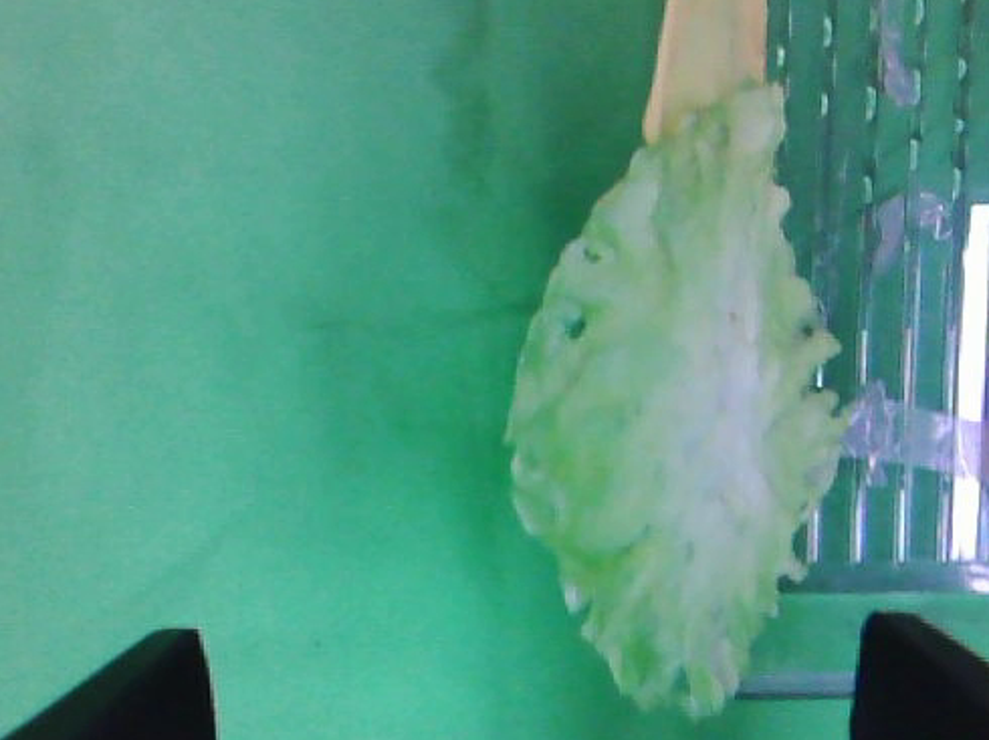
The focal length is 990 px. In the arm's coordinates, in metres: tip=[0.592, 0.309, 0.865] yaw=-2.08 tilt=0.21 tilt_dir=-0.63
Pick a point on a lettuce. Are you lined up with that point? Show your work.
Lettuce: pixel (685, 422)
Going straight down, the gripper lands at: (506, 474)
Offset right in the image ≈ 0.032 m
Offset up in the image ≈ 0.023 m
Image right, in the arm's axes = (cos(yaw), sin(yaw)) = (cos(-2.08), sin(-2.08)) = (-0.487, -0.873)
Image up, in the arm's axes = (-sin(yaw), cos(yaw)) = (0.873, -0.487)
Move = offset right × image right + offset up × image up = 0.032 × (-0.487, -0.873) + 0.023 × (0.873, -0.487) = (0.004, -0.039) m
Goal = tip + move = (0.592, 0.309) + (0.004, -0.039) = (0.596, 0.270) m
Distance to move = √(0.004² + (-0.039)²) = 0.039 m
Lined up (within 0.02 m)? 0.039 ≥ 0.02, so no
